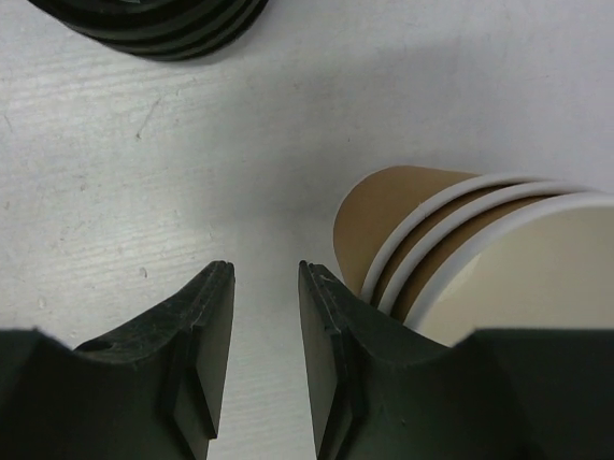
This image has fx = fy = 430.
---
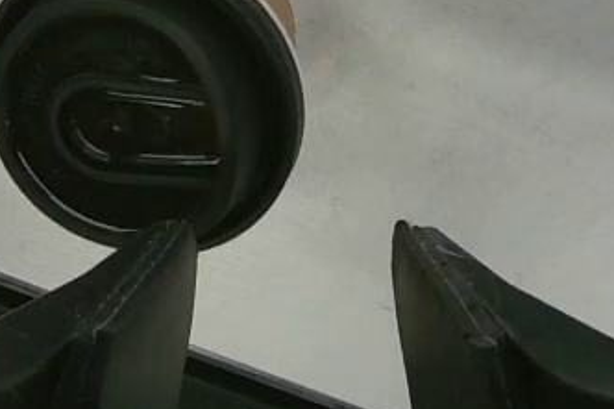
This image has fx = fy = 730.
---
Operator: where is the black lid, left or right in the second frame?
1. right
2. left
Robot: 2.
